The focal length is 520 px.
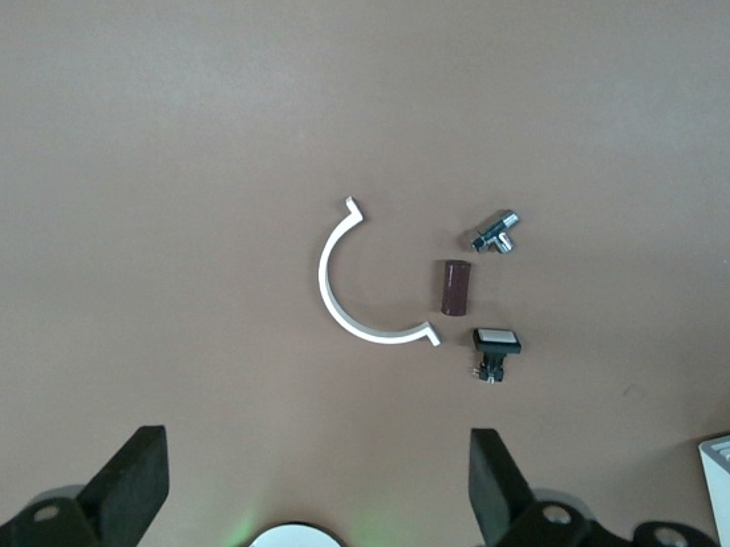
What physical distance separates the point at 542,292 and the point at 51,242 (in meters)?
0.593

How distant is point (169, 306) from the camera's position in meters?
0.625

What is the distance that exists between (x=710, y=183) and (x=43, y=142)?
762mm

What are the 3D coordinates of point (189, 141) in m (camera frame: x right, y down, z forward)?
(-0.201, -0.151, 0.579)

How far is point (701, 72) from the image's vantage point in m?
0.550

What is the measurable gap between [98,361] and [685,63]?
765mm

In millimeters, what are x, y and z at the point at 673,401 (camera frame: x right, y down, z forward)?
(376, 156, 637)

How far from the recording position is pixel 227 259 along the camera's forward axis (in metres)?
0.609

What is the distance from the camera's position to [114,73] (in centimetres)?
56.4

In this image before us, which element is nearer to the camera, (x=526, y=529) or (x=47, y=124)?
(x=526, y=529)

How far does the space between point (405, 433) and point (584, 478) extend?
23.6cm

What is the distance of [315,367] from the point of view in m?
0.638

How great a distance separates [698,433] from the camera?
2.120ft

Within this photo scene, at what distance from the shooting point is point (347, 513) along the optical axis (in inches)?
26.94

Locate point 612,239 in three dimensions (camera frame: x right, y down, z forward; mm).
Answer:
(283, -39, 593)

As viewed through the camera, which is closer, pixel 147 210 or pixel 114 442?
pixel 147 210

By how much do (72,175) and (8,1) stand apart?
0.647 feet

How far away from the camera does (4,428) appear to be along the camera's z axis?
0.669 meters

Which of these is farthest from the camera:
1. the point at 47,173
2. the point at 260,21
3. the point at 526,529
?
the point at 47,173

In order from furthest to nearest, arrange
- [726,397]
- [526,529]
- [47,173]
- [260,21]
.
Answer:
[726,397], [47,173], [260,21], [526,529]

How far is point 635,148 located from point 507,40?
18.4 cm

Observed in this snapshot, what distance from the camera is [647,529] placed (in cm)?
10.1
